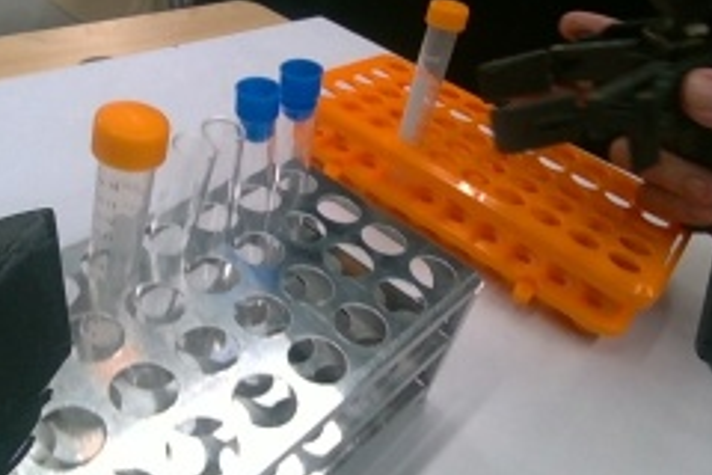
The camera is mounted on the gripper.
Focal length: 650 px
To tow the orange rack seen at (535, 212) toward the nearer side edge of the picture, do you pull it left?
no
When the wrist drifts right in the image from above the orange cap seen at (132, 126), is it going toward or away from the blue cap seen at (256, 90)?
toward
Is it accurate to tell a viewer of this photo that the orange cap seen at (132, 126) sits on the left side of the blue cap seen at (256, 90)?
yes
